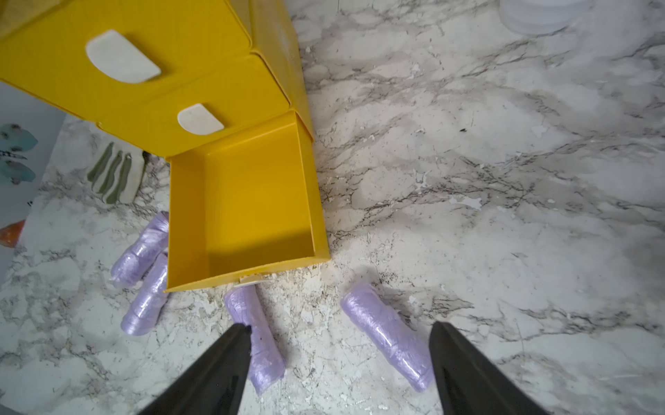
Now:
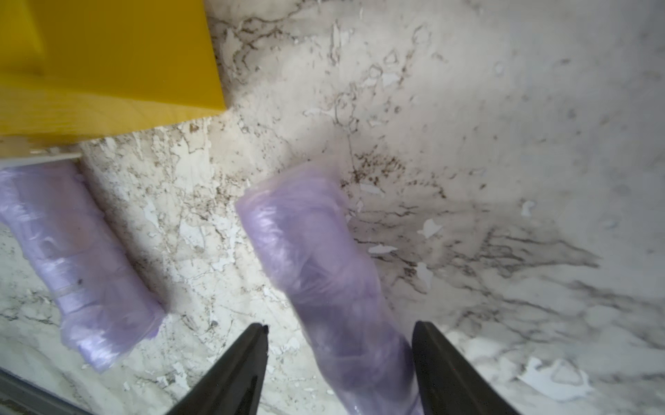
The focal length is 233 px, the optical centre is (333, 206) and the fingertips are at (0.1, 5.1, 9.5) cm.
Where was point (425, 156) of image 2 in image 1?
[404, 271]
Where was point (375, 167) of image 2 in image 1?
[387, 277]
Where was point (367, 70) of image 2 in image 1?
[380, 244]
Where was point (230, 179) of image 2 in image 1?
[328, 287]
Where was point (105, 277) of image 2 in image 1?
[268, 338]
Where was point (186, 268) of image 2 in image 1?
[301, 335]
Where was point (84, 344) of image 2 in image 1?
[258, 372]
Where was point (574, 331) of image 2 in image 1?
[478, 339]
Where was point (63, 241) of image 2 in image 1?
[256, 318]
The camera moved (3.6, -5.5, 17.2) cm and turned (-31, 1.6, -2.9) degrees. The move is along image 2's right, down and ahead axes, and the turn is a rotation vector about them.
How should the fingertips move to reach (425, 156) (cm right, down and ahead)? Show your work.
Match in image 1: (404, 271)
Lens distortion: small, but non-square pixels can throw off triangulation
Depth ≈ 9.1 cm
Right of the camera ≈ 3.6 cm
Down from the camera ≈ -1.8 cm
From the fingertips = (right, down, depth) - fingertips = (3.6, -1.8, 9.1) - (0.1, 5.1, 9.5) = (3.5, -6.9, -0.4) cm
Is that point where the fingertips would close? no
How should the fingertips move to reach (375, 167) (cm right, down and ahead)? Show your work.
Match in image 1: (387, 277)
Lens distortion: small, but non-square pixels can throw off triangulation
Depth ≈ 9.7 cm
Right of the camera = (x - centre x) × depth / focal length = (375 - 333) × 9.7 / 233 = 1.7 cm
Down from the camera = (y - centre y) × depth / focal length = (167 - 206) × 9.7 / 233 = -1.6 cm
From the fingertips = (right, down, depth) - fingertips = (1.7, -1.6, 9.7) - (0.1, 5.1, 9.5) = (1.6, -6.7, 0.2) cm
Is that point where the fingertips would close? no
